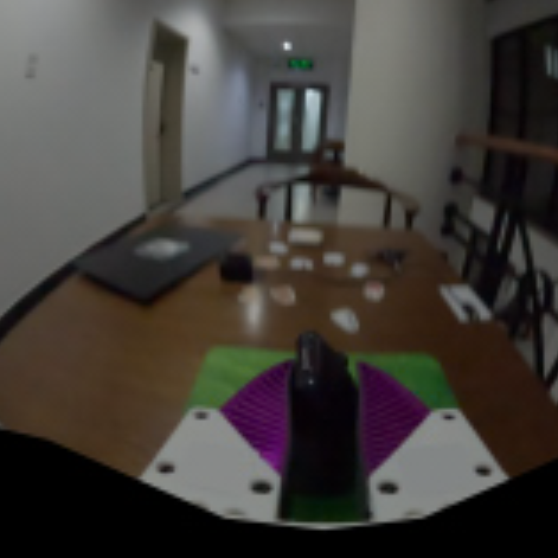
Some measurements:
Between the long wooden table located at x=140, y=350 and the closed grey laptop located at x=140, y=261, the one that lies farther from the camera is the closed grey laptop.
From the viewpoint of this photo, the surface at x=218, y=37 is 3.1 metres away.
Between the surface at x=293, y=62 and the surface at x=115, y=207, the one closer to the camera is the surface at x=115, y=207.
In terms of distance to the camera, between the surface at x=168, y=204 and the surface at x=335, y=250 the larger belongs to the surface at x=168, y=204.
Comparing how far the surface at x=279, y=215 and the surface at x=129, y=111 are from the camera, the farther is the surface at x=279, y=215.
